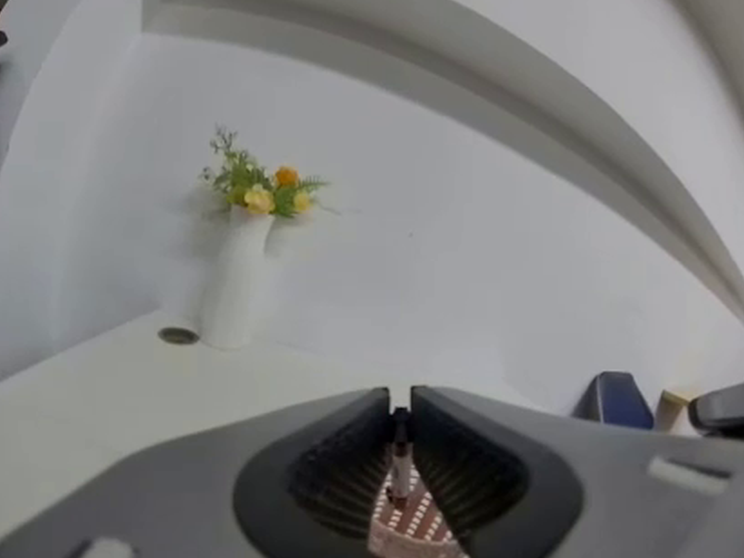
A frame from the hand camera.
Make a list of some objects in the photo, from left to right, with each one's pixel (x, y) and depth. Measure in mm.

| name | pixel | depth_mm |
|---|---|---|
| white vase | [230, 301] | 410 |
| yellow flower bouquet | [241, 182] | 399 |

